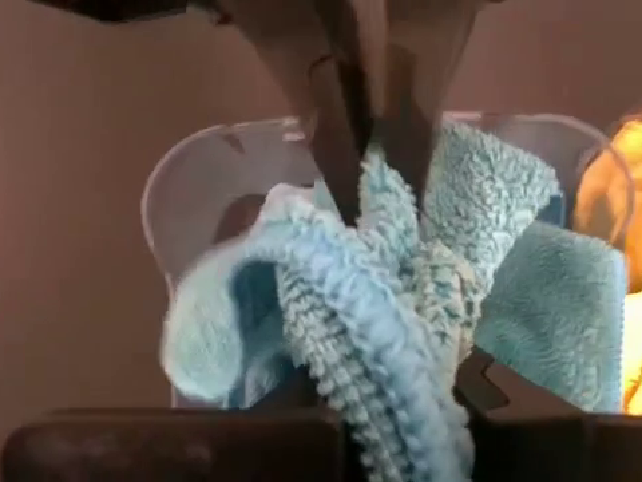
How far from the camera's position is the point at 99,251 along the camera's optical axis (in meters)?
0.265

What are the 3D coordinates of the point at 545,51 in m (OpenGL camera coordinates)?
(0.134, 0.114, -0.251)

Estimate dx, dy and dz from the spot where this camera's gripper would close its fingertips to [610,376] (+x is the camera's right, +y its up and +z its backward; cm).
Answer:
(7.4, -2.4, -2.2)

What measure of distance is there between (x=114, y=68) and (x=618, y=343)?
29.5cm

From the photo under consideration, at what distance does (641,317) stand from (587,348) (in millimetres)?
54

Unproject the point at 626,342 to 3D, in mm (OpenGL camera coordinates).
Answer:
(123, -41, -166)

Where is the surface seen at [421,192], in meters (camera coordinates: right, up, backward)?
(0.025, 0.012, -0.107)

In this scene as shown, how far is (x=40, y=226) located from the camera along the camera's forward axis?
269 mm

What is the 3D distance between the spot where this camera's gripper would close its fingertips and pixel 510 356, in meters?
0.054

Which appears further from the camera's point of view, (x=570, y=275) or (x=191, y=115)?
(x=191, y=115)

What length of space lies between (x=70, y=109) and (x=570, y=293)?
0.287 metres

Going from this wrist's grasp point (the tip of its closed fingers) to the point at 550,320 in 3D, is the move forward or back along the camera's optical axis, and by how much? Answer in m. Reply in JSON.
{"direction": "forward", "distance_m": 0.027}

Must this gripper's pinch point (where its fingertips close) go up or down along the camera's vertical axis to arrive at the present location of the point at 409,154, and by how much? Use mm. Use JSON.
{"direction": "up", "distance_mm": 40}

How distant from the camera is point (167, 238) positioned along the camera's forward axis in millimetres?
261

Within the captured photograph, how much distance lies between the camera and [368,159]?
0.349ft

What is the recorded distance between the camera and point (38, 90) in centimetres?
27.5

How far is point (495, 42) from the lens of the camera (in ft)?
0.833

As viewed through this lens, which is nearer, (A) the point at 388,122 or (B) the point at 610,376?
(A) the point at 388,122

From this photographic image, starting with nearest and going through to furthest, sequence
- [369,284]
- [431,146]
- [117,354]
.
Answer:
[369,284] → [431,146] → [117,354]

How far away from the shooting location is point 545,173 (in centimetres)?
12.9

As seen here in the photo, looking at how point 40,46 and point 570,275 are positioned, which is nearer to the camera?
point 570,275

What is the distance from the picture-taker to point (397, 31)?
0.308ft

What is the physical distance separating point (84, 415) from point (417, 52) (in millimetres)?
91

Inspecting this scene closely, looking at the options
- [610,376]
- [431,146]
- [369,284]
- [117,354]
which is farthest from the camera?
[117,354]

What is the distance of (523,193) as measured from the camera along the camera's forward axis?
0.123m

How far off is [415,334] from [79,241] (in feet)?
0.820

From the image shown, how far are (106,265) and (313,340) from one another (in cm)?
22.5
